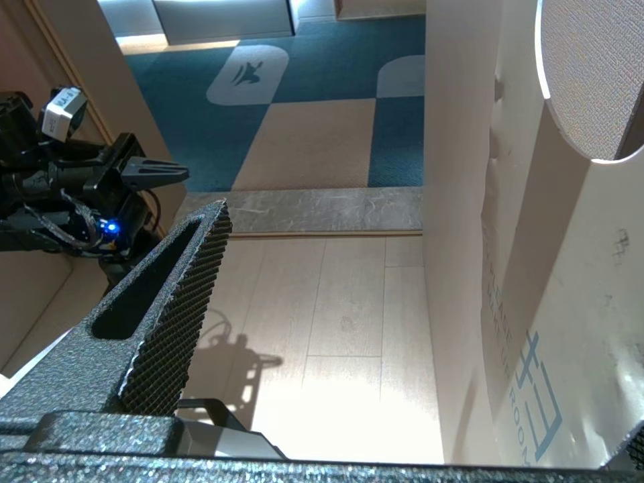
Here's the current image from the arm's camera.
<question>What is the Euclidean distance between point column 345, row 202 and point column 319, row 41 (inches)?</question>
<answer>69.7 inches</answer>
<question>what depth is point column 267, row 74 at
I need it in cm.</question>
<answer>267.4 centimeters</answer>
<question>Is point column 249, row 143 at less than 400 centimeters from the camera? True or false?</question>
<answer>true</answer>
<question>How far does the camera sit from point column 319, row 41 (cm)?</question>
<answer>291.7 centimeters</answer>
